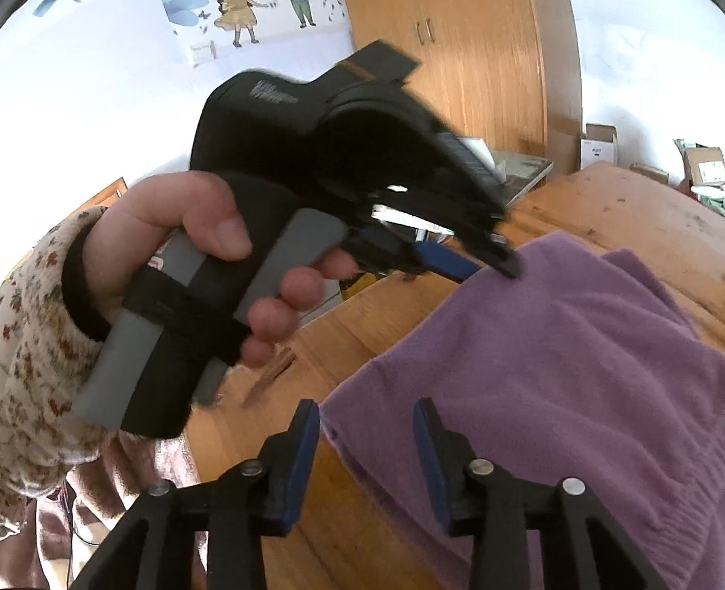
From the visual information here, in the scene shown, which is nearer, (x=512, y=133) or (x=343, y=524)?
(x=343, y=524)

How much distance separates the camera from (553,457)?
3.77 inches

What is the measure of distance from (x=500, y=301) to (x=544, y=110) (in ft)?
3.230

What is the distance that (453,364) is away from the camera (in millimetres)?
140

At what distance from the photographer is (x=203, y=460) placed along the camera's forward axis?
0.459ft

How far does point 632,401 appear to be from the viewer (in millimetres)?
98

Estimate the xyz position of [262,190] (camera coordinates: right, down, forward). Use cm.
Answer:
(-3.3, -3.5, 9.7)

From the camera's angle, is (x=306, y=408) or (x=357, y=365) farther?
(x=357, y=365)

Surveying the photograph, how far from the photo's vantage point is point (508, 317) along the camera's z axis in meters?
0.147

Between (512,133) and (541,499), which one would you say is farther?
(512,133)

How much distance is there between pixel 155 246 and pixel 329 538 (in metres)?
0.129

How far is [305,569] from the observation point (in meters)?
0.090

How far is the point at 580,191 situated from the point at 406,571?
0.405 m

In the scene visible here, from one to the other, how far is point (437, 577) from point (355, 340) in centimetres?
13.8

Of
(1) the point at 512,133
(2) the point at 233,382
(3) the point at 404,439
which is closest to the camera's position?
(3) the point at 404,439

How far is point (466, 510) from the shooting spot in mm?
58

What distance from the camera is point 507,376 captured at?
12.9cm

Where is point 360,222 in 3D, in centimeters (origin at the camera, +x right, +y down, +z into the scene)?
(-0.1, -2.9, 12.4)

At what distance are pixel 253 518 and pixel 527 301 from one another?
15.4 cm

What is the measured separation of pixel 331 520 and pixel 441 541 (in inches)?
1.85

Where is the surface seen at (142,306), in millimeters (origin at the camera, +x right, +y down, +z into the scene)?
(-68, 2, 80)

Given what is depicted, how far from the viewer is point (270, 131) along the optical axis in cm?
8.0

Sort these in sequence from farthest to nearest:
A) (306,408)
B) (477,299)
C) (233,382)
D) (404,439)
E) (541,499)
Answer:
1. (233,382)
2. (477,299)
3. (404,439)
4. (306,408)
5. (541,499)
